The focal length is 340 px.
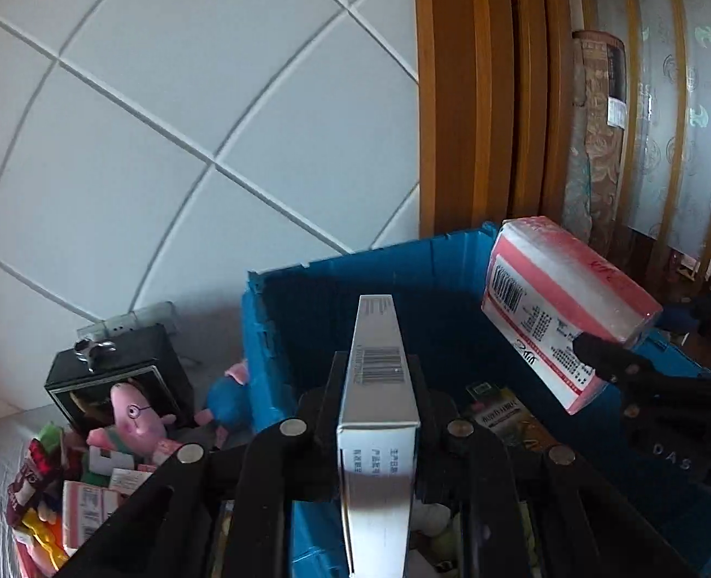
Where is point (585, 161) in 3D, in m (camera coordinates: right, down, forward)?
(0.720, -0.398, 0.819)

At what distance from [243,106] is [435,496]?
0.64 m

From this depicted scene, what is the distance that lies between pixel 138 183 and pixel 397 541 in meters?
0.65

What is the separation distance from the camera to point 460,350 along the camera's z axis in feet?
2.06

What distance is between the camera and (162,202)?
54.1 centimetres

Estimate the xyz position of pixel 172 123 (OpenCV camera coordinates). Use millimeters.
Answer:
(-332, -292, 484)

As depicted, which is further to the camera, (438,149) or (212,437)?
(438,149)

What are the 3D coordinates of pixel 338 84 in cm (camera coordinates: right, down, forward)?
(-3.9, -40.6, 58.3)

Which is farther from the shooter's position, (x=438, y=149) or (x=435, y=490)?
(x=438, y=149)

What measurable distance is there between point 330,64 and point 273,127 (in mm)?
170

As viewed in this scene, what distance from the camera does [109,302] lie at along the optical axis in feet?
1.84

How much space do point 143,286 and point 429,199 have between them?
2.067 ft

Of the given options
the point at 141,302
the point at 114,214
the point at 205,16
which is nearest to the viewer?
the point at 205,16

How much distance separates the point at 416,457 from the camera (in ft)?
0.24

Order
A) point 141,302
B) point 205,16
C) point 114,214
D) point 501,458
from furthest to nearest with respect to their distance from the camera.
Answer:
1. point 141,302
2. point 114,214
3. point 205,16
4. point 501,458

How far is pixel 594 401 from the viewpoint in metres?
0.34

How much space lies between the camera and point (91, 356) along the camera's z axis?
1.464 feet

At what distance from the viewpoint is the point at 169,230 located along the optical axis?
569 millimetres

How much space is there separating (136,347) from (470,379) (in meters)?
0.62

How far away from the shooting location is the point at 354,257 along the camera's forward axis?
47.8cm

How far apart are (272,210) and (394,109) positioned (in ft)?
1.13

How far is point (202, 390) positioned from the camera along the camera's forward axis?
0.64 m

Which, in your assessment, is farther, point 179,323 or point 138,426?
point 179,323
